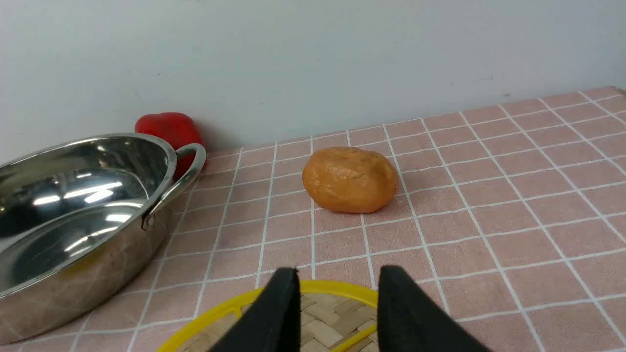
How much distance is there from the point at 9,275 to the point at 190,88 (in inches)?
10.23

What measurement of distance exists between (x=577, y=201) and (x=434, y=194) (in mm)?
106

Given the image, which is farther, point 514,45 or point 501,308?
point 514,45

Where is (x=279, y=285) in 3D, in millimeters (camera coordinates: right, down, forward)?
(-7, 23, 95)

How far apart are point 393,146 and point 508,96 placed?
0.523 ft

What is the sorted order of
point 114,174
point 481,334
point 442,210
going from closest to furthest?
point 481,334
point 442,210
point 114,174

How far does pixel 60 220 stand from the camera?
17.91 inches

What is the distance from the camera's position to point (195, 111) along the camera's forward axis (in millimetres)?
532

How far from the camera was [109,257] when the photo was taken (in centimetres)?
32.2

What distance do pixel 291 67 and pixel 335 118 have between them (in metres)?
0.081

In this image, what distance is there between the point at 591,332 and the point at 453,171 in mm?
184

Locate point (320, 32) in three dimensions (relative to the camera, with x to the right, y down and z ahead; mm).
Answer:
(7, -157, 474)

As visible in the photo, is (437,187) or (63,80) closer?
(437,187)

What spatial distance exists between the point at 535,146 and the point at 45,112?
54.7cm

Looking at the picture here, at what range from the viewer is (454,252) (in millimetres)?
323

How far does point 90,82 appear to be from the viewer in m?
0.515

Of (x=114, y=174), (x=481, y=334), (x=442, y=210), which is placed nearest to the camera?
(x=481, y=334)

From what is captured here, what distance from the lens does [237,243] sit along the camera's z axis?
0.385 m

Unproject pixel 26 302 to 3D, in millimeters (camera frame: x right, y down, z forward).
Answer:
(-190, 82, 294)

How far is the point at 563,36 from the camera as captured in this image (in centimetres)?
47.0

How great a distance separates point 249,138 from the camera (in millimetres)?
552

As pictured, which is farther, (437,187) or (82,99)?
(82,99)

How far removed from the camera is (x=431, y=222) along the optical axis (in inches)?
13.97
